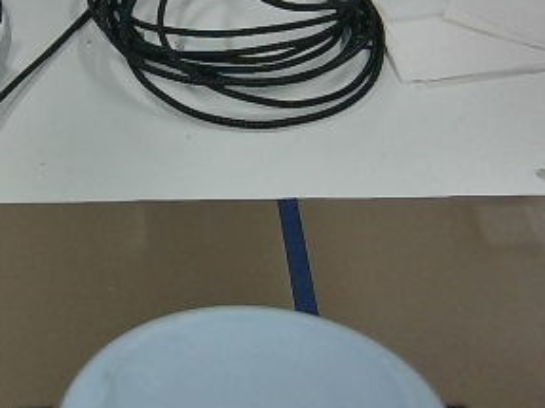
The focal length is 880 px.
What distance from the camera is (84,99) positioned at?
0.594 meters

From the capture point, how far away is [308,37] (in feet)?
2.089

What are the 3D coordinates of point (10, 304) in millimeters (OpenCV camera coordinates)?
(-118, 46, 392)

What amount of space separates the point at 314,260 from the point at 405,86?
0.243 meters

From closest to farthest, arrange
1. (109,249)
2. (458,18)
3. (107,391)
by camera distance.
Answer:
1. (107,391)
2. (109,249)
3. (458,18)

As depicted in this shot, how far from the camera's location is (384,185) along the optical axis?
1.854ft

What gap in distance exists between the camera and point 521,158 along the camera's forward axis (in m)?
0.589

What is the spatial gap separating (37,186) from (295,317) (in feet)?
1.385

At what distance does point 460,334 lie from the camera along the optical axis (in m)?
0.404

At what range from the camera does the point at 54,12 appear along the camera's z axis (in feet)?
2.150

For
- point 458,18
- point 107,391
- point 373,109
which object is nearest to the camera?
point 107,391

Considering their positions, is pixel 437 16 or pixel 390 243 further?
pixel 437 16

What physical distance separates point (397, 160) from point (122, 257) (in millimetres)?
229

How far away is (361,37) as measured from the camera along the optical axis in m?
0.648

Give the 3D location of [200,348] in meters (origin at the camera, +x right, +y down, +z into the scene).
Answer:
(-0.011, 0.022, 0.135)

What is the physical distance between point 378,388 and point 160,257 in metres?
0.294

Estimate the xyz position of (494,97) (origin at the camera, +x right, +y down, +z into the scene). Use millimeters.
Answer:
(152, -74, 626)

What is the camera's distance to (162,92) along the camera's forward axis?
23.57 inches

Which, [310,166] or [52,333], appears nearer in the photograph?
[52,333]

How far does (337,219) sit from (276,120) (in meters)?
0.166

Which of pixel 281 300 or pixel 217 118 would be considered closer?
pixel 281 300

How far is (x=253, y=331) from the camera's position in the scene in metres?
0.141
